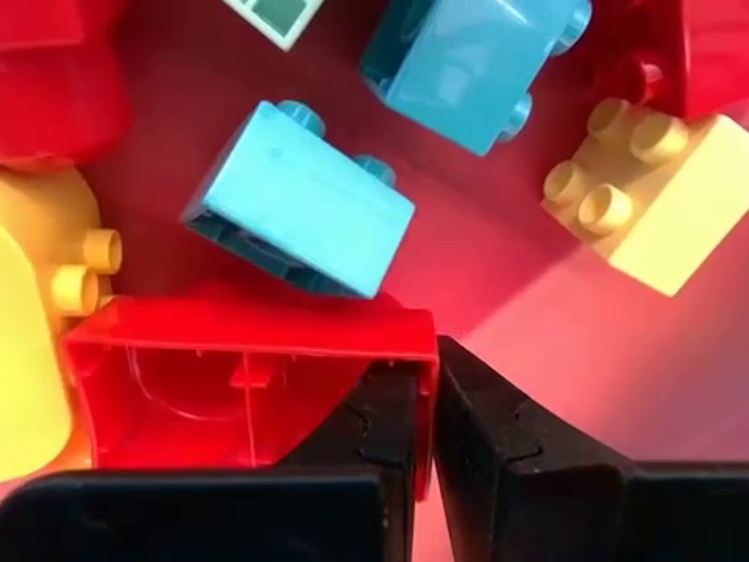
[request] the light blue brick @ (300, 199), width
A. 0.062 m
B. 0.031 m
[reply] B
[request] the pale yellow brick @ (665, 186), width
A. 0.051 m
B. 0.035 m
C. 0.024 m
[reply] B
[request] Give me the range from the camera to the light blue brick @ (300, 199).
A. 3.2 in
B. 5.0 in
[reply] A
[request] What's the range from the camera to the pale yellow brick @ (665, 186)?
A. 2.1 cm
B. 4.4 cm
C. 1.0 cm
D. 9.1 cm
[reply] D
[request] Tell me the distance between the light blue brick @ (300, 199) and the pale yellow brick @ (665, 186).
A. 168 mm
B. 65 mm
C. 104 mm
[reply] B
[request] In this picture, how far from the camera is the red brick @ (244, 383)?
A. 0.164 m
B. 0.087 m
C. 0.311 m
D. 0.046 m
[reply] B
